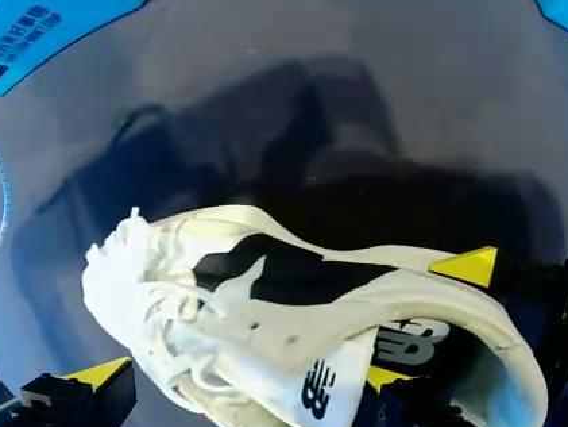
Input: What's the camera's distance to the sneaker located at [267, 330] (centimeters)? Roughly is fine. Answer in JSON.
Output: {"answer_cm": 9}
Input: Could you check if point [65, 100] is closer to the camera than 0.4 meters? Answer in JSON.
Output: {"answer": true}
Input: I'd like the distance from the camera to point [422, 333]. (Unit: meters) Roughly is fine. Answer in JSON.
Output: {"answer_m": 0.14}
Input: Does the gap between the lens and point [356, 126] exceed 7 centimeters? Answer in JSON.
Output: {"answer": true}
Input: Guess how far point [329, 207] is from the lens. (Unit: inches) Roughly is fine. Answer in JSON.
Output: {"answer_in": 7}
